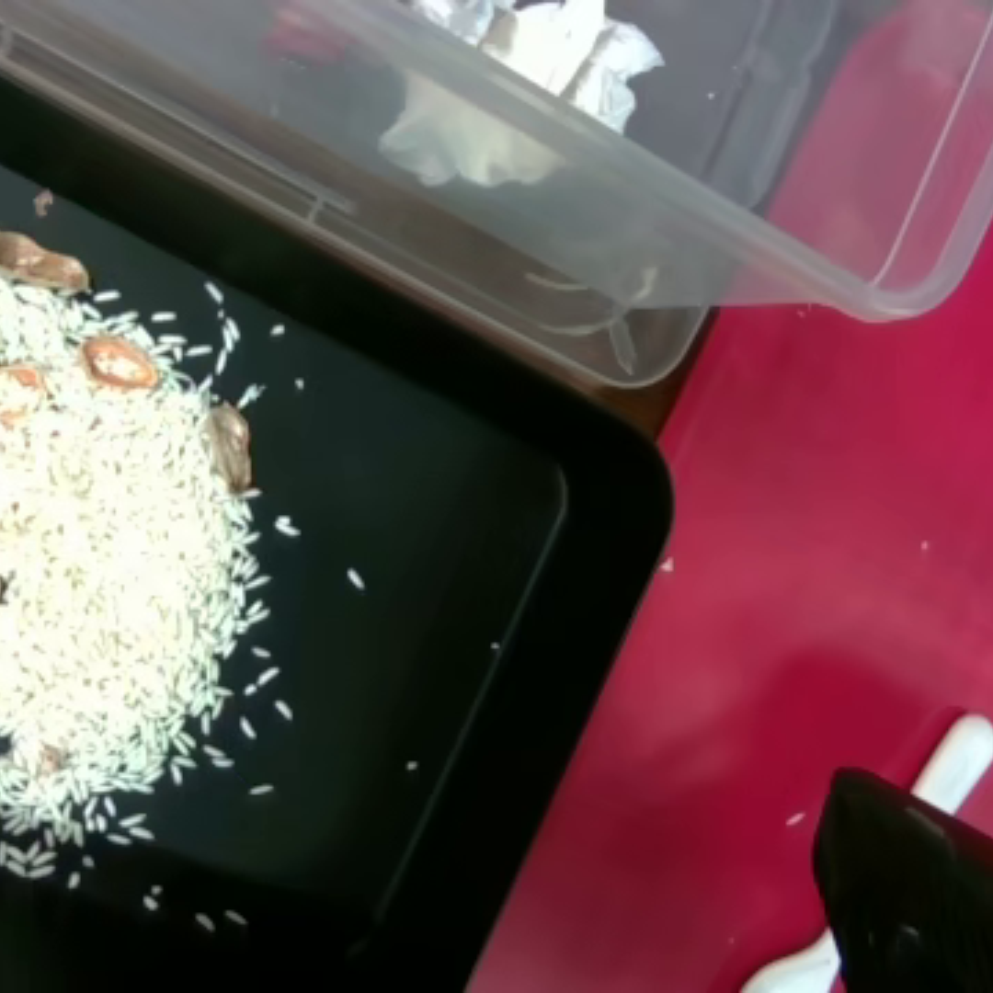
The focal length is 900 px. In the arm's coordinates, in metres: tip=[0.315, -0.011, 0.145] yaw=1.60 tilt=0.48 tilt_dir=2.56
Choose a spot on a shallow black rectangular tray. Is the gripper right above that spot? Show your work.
Shallow black rectangular tray: pixel (464, 486)
Going straight down, the gripper lands at: (223, 588)
Offset right in the image ≈ 0.070 m
Offset up in the image ≈ 0.027 m
Image right, in the arm's axes = (cos(yaw), sin(yaw)) = (cos(1.60), sin(1.60)) = (-0.029, 1.000)
Image up, in the arm's axes = (-sin(yaw), cos(yaw)) = (-1.000, -0.029)
Move = offset right · image right + offset up · image up = 0.070 · (-0.029, 1.000) + 0.027 · (-1.000, -0.029) = (-0.029, 0.069) m
Goal = tip + move = (0.315, -0.011) + (-0.029, 0.069) = (0.286, 0.058) m
Length of the move = √((-0.029)² + 0.069²) = 0.075 m
Lined up (within 0.02 m)? 0.075 ≥ 0.02, so no
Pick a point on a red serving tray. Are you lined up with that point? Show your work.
Red serving tray: pixel (975, 478)
Going straight down, the gripper lands at: (223, 588)
Offset right in the image ≈ 0.265 m
Offset up in the image ≈ 0.028 m
Image right, in the arm's axes = (cos(yaw), sin(yaw)) = (cos(1.60), sin(1.60)) = (-0.029, 1.000)
Image up, in the arm's axes = (-sin(yaw), cos(yaw)) = (-1.000, -0.029)
Move = offset right · image right + offset up · image up = 0.265 · (-0.029, 1.000) + 0.028 · (-1.000, -0.029) = (-0.036, 0.264) m
Goal = tip + move = (0.315, -0.011) + (-0.036, 0.264) = (0.279, 0.253) m
Length of the move = √((-0.036)² + 0.264²) = 0.266 m
Lined up (within 0.02 m)? 0.266 ≥ 0.02, so no
